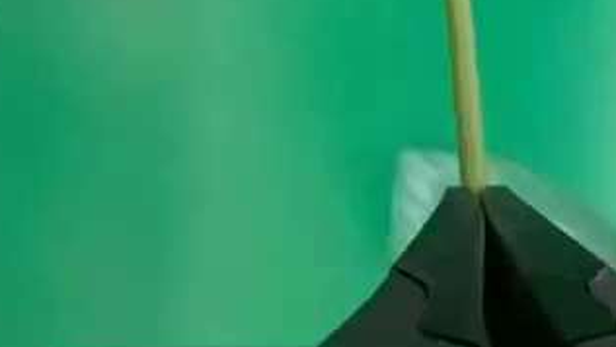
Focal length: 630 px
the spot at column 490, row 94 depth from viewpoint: 0.306 m
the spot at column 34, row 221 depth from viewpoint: 0.237 m
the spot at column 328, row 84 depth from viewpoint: 0.274 m
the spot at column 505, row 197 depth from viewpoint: 0.095 m
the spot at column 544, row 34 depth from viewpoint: 0.315 m
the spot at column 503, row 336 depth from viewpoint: 0.081 m
